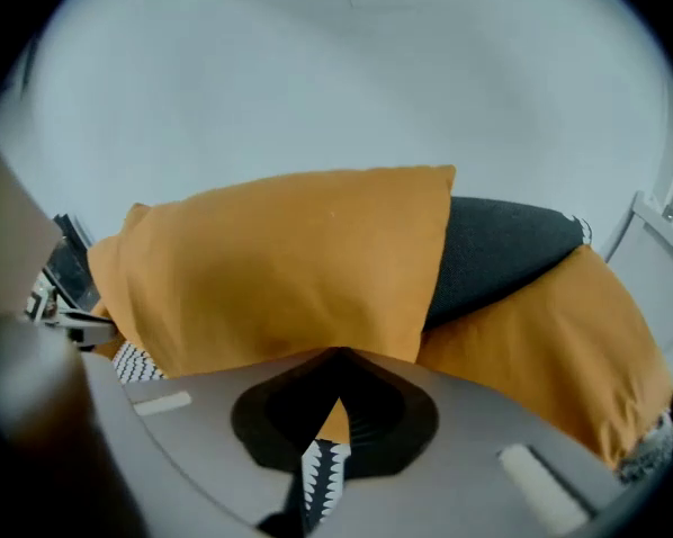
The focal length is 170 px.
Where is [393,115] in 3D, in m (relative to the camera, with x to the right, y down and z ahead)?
(0.077, -0.214, 0.181)

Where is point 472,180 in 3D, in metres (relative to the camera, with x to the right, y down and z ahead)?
(0.224, -0.147, 0.216)

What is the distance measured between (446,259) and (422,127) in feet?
0.645

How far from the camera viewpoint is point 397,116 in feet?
0.593

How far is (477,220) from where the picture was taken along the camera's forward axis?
204mm

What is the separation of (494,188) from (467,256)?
142 millimetres

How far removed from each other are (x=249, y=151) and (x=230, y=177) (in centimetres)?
6.7

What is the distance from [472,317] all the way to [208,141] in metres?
0.527

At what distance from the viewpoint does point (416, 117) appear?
0.176m

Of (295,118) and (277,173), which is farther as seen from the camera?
(277,173)

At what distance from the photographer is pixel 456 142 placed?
0.185 metres

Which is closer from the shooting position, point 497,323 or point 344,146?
point 497,323

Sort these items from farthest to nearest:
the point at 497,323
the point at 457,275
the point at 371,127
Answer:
the point at 457,275 > the point at 371,127 > the point at 497,323

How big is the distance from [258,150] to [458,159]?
0.322m

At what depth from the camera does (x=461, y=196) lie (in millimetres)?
237

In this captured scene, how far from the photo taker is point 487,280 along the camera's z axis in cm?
22.0

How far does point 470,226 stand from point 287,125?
1.028 ft

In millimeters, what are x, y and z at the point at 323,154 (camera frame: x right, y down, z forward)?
(-21, -176, 233)

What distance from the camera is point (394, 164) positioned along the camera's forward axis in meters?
0.228

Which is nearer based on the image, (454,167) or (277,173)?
(454,167)

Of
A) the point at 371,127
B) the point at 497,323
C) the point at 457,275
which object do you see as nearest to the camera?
the point at 497,323

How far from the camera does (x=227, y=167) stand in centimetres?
25.6

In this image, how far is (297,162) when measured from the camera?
245 mm
